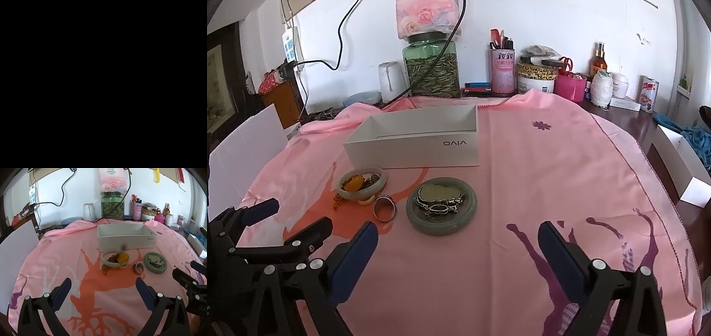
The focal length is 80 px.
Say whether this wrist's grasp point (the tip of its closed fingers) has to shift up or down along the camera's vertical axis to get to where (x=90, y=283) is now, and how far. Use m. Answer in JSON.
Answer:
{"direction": "down", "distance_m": 0.021}

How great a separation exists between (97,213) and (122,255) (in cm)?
42.2

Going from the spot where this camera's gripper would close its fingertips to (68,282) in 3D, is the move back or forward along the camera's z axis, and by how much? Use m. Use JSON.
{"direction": "back", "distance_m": 0.034}

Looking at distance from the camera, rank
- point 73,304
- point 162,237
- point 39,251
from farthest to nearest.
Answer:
point 162,237
point 39,251
point 73,304

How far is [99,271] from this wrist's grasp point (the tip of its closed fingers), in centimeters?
4.5

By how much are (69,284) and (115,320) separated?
92 millimetres

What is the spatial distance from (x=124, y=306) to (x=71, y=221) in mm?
516

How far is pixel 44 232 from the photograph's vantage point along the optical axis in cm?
43.3

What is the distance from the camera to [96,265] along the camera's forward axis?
0.189 m

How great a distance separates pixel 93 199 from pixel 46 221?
1.300ft

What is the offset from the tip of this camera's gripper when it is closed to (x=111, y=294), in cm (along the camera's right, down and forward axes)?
(1.3, 3.6, 0.2)

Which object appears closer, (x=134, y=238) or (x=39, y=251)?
(x=134, y=238)

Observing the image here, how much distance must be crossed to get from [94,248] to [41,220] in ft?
1.873

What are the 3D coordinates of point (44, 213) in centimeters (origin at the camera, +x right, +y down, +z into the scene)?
(-44.6, -32.4, 40.7)

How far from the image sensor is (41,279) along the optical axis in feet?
0.514

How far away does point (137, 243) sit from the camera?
21.4cm

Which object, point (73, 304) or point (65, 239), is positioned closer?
point (73, 304)

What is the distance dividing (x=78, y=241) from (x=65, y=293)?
0.712ft

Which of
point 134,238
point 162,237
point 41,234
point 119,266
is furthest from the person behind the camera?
point 41,234

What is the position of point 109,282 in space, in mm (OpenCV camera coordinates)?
(10, 53, 153)

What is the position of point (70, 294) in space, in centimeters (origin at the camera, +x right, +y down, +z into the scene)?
(-6.4, 7.5, 13.1)

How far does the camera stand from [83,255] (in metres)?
0.218

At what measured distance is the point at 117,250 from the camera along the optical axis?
0.224m

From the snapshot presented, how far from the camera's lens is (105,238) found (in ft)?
0.641

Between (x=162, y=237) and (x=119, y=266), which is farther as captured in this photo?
(x=162, y=237)

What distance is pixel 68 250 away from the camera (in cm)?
24.2

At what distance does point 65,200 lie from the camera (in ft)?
1.256
